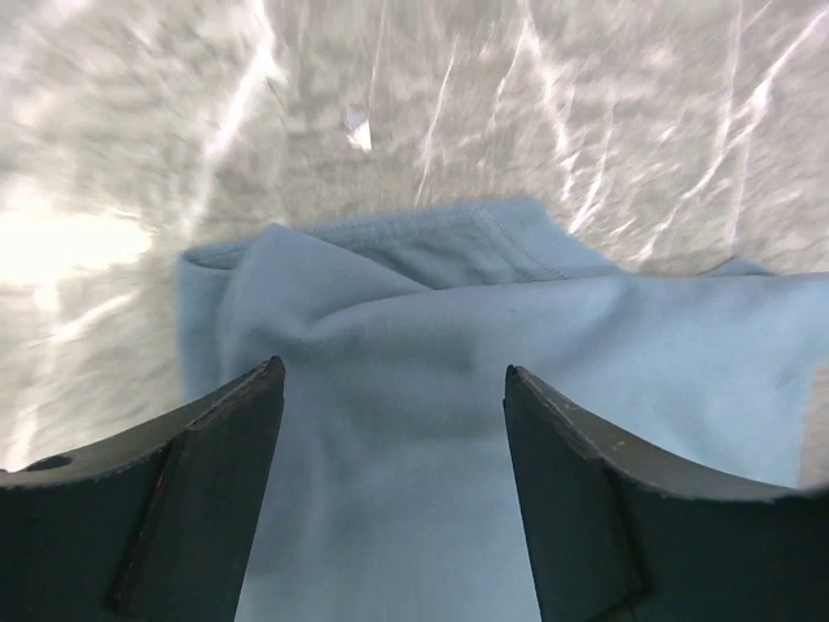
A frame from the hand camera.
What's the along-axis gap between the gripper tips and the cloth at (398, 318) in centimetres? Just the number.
3.2
